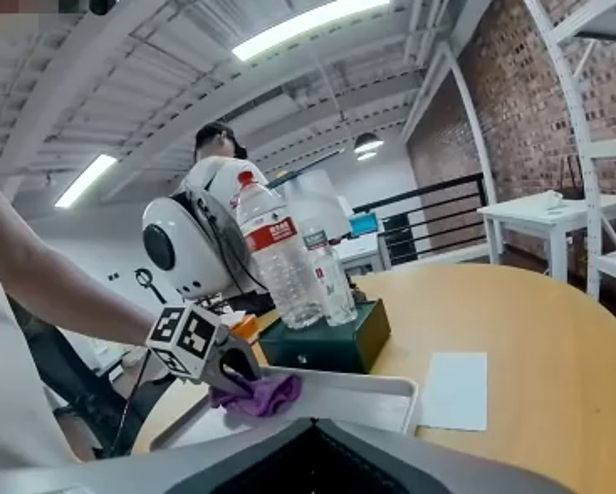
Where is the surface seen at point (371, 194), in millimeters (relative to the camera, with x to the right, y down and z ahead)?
(1243, -1065, 4976)

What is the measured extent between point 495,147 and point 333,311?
2.924m

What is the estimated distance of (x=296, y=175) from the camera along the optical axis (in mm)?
606

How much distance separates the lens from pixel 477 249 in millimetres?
2669

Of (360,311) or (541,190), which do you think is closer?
(360,311)

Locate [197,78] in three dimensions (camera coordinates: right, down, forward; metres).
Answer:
(-1.199, -1.883, 2.524)

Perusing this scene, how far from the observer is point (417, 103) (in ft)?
12.929

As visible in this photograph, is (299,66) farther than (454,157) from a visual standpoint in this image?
No

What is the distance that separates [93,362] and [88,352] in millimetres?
157

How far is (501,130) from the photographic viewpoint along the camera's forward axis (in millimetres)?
2098

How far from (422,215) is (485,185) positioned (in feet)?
4.163

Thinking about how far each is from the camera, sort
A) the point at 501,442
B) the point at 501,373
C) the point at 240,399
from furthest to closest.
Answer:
the point at 240,399 > the point at 501,373 > the point at 501,442

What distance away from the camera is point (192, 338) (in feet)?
0.979

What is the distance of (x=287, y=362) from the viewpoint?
0.471 meters

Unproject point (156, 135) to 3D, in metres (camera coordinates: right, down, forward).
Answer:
(-2.004, -1.557, 3.130)

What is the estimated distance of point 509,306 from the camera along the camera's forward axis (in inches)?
16.18

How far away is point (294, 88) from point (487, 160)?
254.0 centimetres

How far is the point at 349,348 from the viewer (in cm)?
38.1

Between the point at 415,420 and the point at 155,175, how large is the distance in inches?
206.56

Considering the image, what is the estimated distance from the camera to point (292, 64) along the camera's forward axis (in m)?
2.604

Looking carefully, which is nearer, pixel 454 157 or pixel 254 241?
pixel 254 241

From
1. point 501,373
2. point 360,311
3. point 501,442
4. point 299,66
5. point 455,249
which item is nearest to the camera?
point 501,442

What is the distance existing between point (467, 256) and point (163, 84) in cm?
383.2
